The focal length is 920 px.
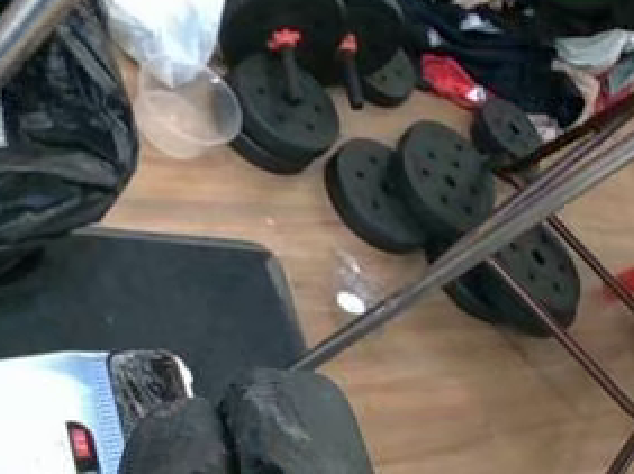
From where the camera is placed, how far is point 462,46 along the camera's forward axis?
5.449ft

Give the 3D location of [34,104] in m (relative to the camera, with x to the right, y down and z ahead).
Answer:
(-0.280, -0.135, 0.886)

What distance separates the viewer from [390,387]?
47.70 inches

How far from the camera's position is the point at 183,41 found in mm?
1207

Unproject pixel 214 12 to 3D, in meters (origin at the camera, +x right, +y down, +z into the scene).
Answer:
(-0.134, -0.300, 1.207)

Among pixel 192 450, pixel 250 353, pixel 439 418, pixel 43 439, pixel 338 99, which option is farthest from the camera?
pixel 338 99

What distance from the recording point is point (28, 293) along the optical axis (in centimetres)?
92.2

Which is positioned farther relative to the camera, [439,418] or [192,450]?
[439,418]

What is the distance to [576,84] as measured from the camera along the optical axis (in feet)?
5.795

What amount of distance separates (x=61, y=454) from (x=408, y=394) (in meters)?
0.531

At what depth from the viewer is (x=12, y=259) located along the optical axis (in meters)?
0.840

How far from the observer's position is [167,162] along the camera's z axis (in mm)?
1166

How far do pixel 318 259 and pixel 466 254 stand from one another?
0.566 meters

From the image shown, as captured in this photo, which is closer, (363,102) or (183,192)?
(183,192)

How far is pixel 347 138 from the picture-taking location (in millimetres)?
1438

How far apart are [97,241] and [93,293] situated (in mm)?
71

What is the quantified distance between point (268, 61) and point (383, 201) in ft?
0.858

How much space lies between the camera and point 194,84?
4.080ft

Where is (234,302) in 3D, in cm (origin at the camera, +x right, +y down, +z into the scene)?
(-9.7, 7.8, 110.1)

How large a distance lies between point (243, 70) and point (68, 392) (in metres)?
0.569

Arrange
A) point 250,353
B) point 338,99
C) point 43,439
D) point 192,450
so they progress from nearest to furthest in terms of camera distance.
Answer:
point 192,450 < point 43,439 < point 250,353 < point 338,99

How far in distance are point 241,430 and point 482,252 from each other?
2.038 ft

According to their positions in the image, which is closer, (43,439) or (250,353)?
(43,439)
